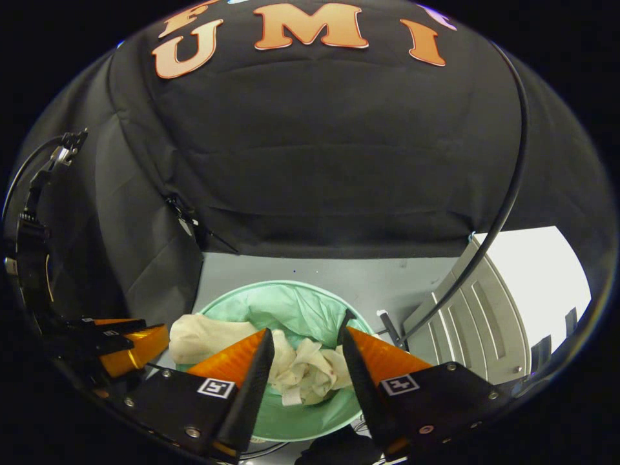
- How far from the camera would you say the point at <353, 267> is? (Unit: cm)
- About 101 centimetres.
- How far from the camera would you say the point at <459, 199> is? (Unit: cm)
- About 77 centimetres.
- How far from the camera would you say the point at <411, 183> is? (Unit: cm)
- About 74 centimetres.
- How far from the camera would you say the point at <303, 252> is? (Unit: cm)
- About 103 centimetres.
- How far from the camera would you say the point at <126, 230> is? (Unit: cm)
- About 62 centimetres.
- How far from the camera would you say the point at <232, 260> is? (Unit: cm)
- About 108 centimetres.
